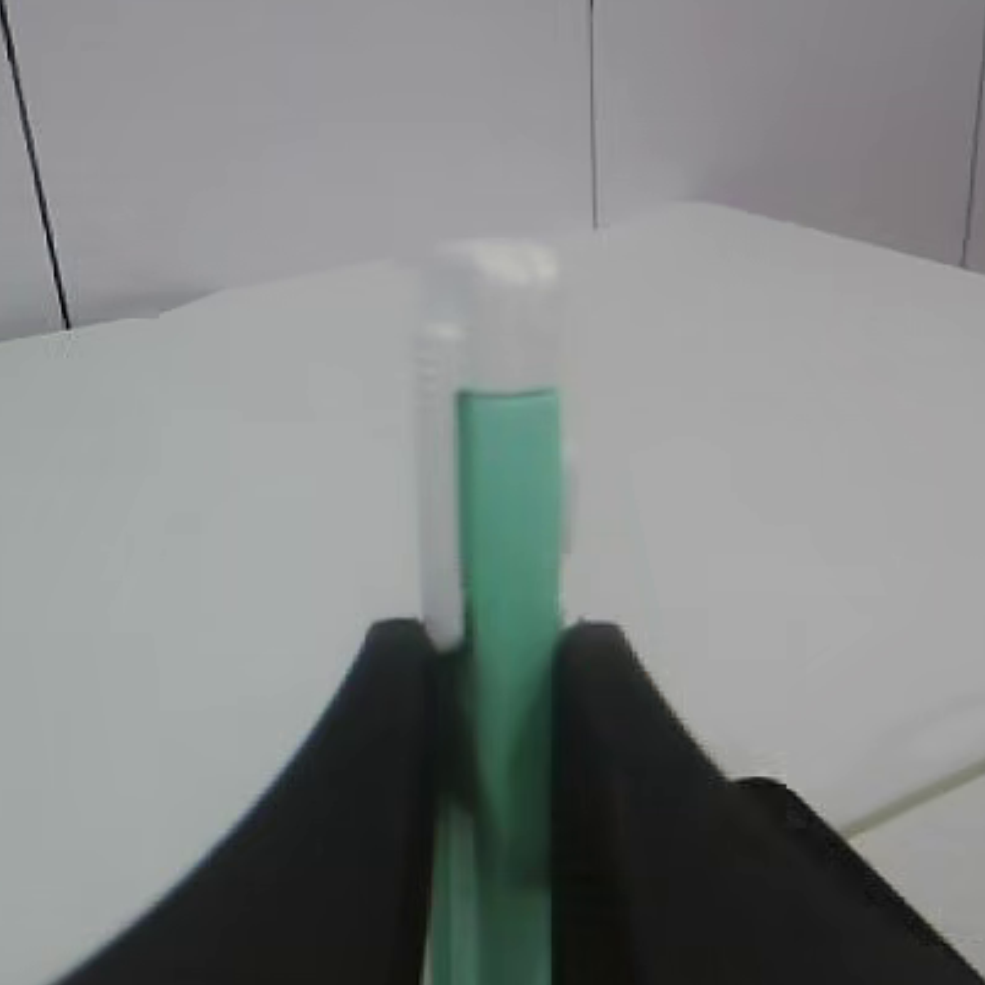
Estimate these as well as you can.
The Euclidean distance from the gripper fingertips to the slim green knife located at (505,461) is 0.027 meters.
